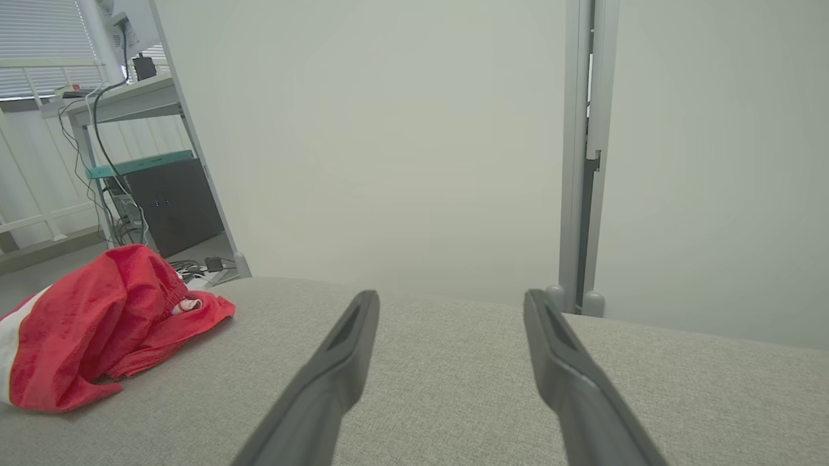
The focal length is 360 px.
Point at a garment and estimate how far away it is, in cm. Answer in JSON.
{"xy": [89, 326], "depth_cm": 32.0}
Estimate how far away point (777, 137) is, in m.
0.477
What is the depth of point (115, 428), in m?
0.301
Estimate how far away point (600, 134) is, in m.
0.579
